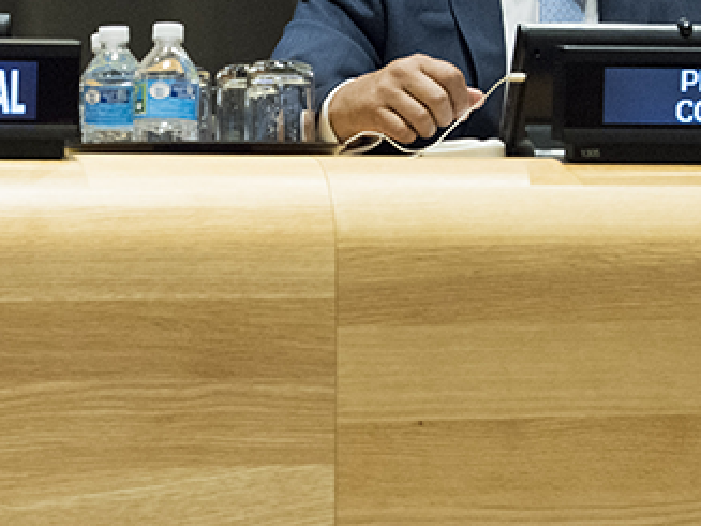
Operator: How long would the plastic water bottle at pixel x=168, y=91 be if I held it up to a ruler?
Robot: 0.12 m
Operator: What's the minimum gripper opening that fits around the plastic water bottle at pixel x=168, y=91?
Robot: 0.06 m
